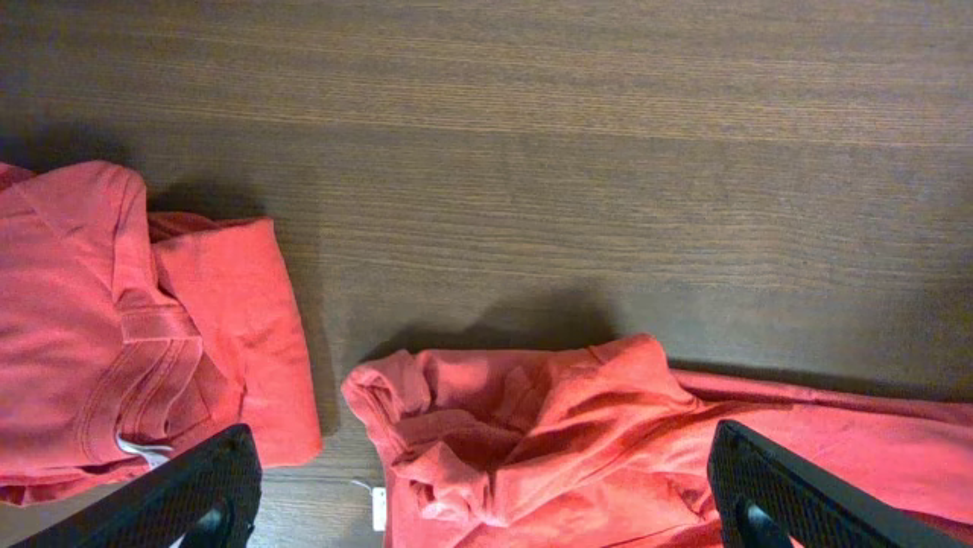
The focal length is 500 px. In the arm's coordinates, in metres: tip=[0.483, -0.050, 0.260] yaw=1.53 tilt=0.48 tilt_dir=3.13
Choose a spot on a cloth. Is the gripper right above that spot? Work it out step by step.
Cloth: at (541, 446)
Going straight down, the gripper lands at: (491, 330)
Gap right in the picture: about 0.033 m
Gap up in the picture: about -0.068 m
Picture right, in the arm's axes = (cos(yaw), sin(yaw)) = (cos(1.53), sin(1.53)) = (0.041, 0.999)
Picture up, in the arm's axes = (-sin(yaw), cos(yaw)) = (-0.999, 0.041)
Move = gap right * picture right + gap up * picture up = 0.033 * (0.041, 0.999) + (-0.068) * (-0.999, 0.041) = (0.069, 0.030) m
Goal = tip + move = (0.483, -0.050) + (0.069, 0.030) = (0.552, -0.020) m
Distance to move = sqrt(0.069^2 + 0.030^2) = 0.075 m
Lined up (within 0.02 m)? 0.075 >= 0.02, so no
